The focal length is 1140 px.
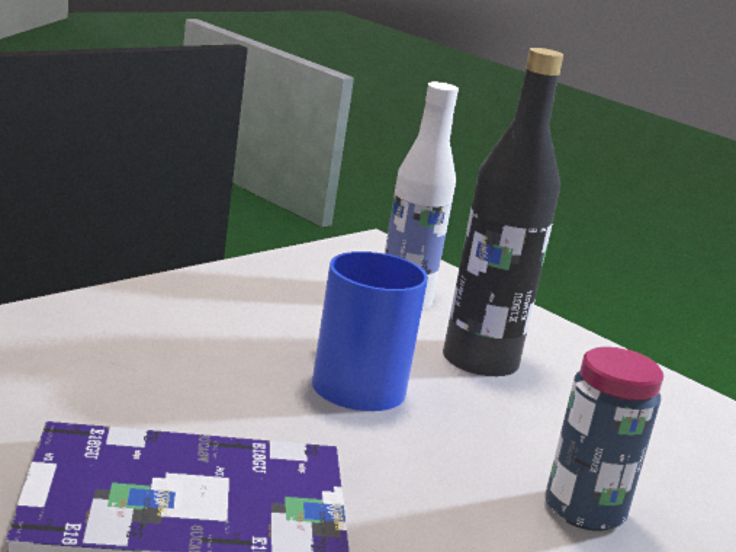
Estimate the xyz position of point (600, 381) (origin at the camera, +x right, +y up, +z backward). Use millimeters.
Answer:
(167, -75, -818)

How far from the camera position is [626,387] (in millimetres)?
811

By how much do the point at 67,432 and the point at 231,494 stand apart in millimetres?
138

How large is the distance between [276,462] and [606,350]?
26.0 cm

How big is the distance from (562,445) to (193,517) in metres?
0.279

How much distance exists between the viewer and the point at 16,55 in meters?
1.303

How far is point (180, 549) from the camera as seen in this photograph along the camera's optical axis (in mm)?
734

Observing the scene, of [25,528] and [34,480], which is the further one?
[34,480]

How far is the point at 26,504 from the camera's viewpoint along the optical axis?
753 millimetres

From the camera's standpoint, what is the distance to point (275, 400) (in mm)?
972

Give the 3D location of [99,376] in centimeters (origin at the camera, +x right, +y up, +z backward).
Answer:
(-22.6, -8.5, -96.3)

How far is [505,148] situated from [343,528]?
15.56 inches

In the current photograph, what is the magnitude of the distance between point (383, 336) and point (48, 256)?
638 millimetres

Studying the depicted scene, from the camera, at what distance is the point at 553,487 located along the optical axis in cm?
86.5

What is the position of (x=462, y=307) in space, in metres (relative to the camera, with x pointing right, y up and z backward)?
(0.088, -0.029, -1.069)

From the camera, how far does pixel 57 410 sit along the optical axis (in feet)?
2.961

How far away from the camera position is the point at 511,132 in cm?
101.9

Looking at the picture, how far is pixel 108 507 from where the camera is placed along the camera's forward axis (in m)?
0.764

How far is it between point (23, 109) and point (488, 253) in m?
0.613
